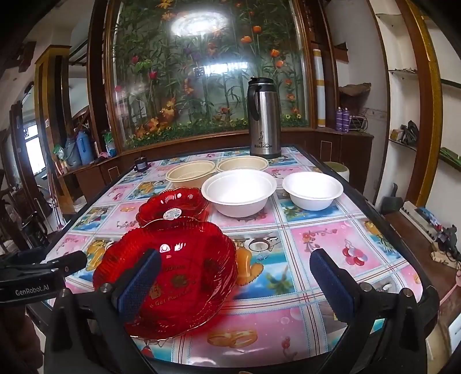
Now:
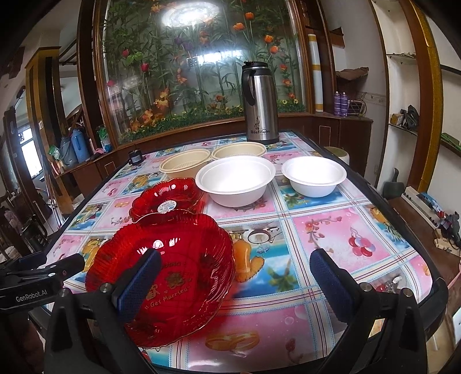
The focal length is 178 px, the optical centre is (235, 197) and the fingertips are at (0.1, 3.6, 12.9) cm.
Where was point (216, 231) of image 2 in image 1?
[220, 238]
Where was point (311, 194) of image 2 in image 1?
[309, 208]
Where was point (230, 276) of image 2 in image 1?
[232, 279]
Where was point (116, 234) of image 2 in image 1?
[123, 237]
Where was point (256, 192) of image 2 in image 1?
[257, 204]
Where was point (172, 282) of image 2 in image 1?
[176, 283]
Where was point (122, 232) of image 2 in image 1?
[129, 235]
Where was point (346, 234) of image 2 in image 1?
[340, 245]
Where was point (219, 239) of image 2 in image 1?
[223, 245]
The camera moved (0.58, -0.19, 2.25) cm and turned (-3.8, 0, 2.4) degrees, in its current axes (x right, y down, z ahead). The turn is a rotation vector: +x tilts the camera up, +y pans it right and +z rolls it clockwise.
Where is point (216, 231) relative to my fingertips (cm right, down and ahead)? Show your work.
Match in image 1: (220, 238)
Lens distortion: small
Without the rotation = (220, 238) rotated by (3.8, 0, -2.4) degrees = (222, 226)
Shift in x = 222 - 216 = 6 px, too small to triangulate
Estimated depth ≈ 23.0 cm
Right of the camera = (x - centre x) × depth / focal length = (216 - 235) × 23.0 / 178 = -2.5 cm
Down from the camera = (y - centre y) × depth / focal length = (231 - 197) × 23.0 / 178 = 4.4 cm
Offset = (right, down, depth) - fingertips = (-2.5, 4.4, 23.0) - (0.1, 3.6, 12.9) = (-2.6, 0.8, 10.1) cm
Between the fingers? no
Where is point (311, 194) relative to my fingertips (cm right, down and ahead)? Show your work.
Match in image 1: (309, 208)
Lens distortion: small
Without the rotation = (309, 208) rotated by (3.8, 0, -2.4) degrees = (309, 193)
Shift in x = 309 - 311 = -2 px, too small to triangulate
Estimated depth ≈ 30.7 cm
Right of the camera ≈ 14.1 cm
Down from the camera ≈ -0.6 cm
Offset = (right, down, depth) - fingertips = (14.1, -0.6, 30.7) - (0.1, 3.6, 12.9) = (14.0, -4.2, 17.8) cm
Between the fingers? no
